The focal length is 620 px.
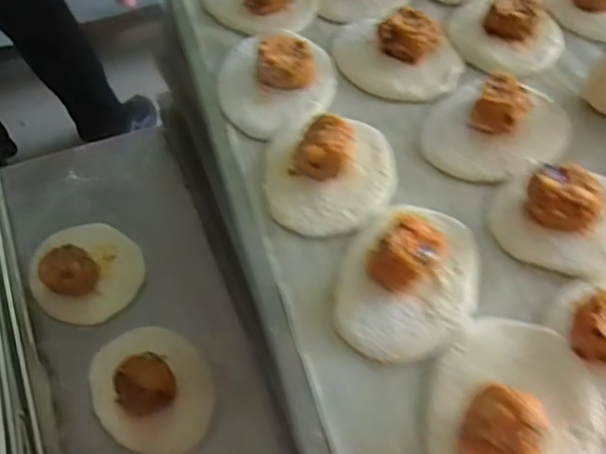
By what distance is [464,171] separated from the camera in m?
0.415

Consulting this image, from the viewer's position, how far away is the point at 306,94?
45.4 centimetres

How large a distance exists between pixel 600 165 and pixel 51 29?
1.186 metres

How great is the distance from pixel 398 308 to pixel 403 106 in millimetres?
173

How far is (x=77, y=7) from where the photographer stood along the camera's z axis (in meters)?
1.426

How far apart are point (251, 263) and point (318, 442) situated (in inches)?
4.49

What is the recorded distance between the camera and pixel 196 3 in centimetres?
52.1

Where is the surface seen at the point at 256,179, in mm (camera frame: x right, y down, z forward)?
(-30, -31, 408)

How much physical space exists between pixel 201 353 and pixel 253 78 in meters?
0.210

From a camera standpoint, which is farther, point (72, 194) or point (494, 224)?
point (72, 194)

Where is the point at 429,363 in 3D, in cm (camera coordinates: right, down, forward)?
(6.8, 7.4, 33.5)

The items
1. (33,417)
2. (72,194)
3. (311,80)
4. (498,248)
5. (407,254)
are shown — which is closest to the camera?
(407,254)

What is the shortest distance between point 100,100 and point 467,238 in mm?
1215

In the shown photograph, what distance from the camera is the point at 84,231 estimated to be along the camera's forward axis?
0.519m

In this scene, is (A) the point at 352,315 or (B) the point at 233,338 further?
(B) the point at 233,338

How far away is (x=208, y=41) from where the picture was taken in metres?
0.493

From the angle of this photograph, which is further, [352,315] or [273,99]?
[273,99]

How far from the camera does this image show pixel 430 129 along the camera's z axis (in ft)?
1.440

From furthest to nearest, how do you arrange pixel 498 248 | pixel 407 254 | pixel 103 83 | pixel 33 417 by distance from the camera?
pixel 103 83 > pixel 33 417 > pixel 498 248 > pixel 407 254

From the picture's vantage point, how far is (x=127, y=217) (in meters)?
0.564

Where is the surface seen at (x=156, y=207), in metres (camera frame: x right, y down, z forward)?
(-0.132, -0.017, 0.569)

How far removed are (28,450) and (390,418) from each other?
23.6 centimetres

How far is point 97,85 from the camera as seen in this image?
4.605 feet
